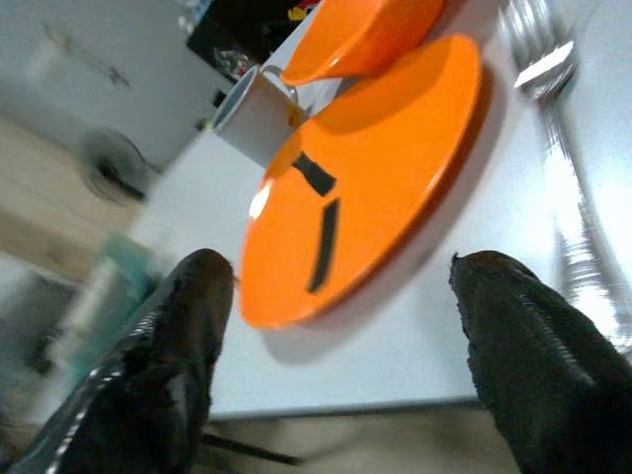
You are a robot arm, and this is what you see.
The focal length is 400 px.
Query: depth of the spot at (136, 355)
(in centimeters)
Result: I'd say 6 centimeters.
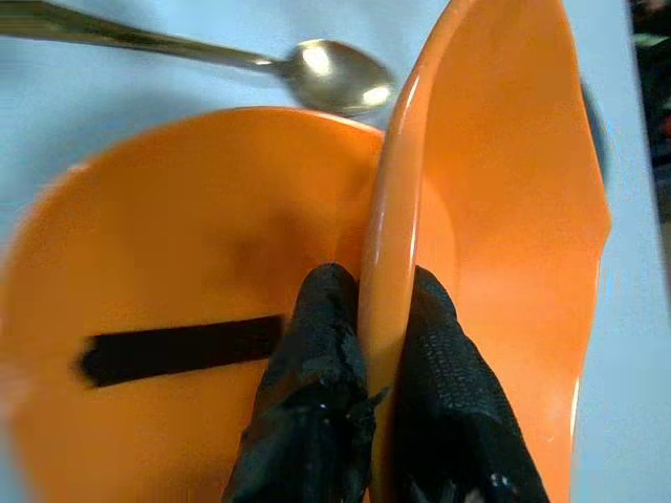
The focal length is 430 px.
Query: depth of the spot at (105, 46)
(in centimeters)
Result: I'd say 16 centimeters.
